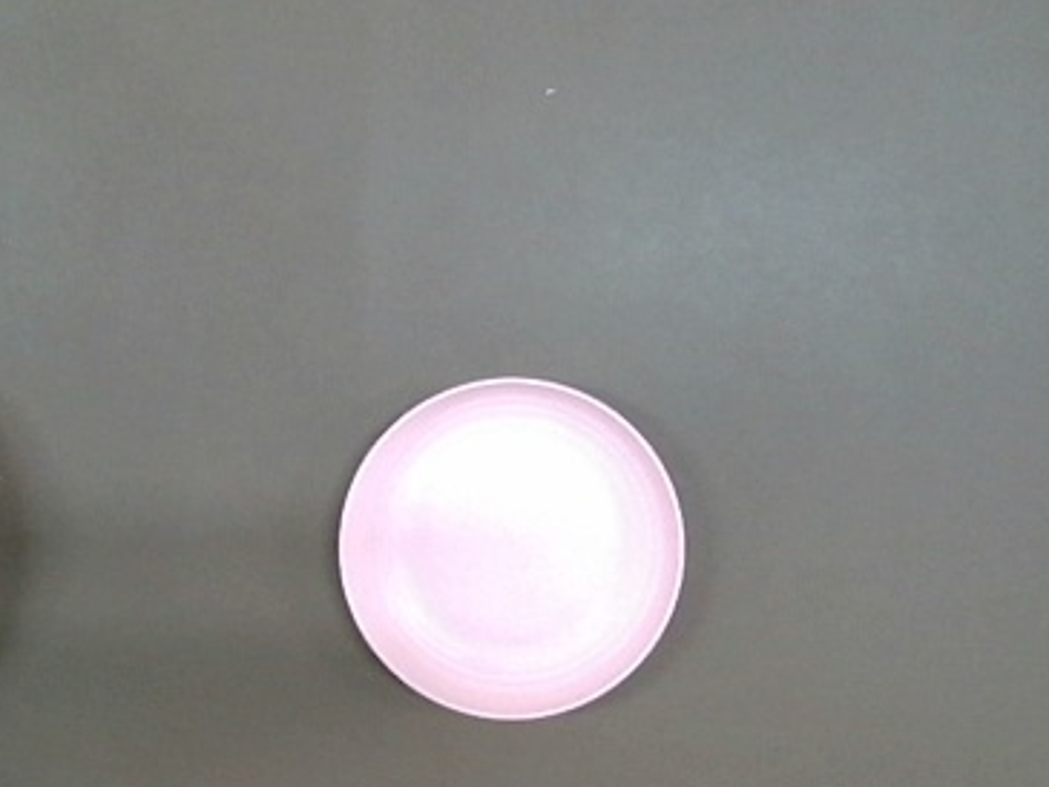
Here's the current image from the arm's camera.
Would a 100mm slot accommodate the pink plate at column 510, row 518 widthwise? No
